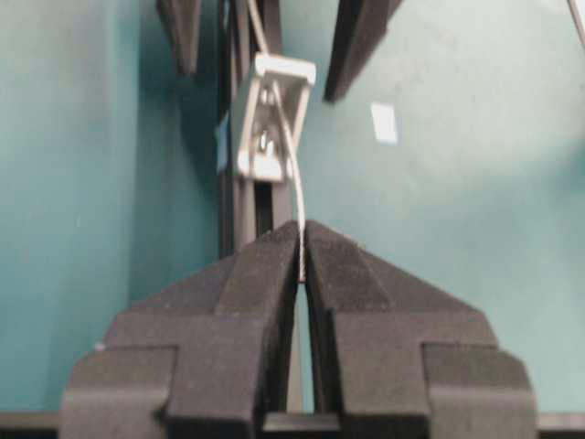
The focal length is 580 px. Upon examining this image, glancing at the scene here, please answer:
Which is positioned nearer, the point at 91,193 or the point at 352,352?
the point at 352,352

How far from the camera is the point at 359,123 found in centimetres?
25.2

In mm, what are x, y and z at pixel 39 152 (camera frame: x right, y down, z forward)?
(-85, -22, 203)

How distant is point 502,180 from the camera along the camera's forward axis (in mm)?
265

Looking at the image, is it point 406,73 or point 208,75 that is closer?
point 208,75

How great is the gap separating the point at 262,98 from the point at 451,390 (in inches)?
5.39

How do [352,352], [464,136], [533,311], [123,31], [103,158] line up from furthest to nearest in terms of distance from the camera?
[464,136]
[123,31]
[103,158]
[533,311]
[352,352]

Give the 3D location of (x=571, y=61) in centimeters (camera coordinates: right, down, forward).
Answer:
(15.6, -8.3, 31.2)

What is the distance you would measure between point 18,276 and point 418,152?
6.60 inches

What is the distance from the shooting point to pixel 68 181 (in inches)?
7.96

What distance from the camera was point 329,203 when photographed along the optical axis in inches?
9.14

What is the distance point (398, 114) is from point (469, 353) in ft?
0.685

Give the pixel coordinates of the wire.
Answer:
(294,175)

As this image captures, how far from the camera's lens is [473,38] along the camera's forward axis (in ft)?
0.969

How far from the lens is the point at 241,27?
203 mm

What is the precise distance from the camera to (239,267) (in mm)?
95

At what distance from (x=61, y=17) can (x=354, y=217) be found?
0.139m

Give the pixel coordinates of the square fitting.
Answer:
(271, 118)

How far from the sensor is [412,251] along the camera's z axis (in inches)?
6.00
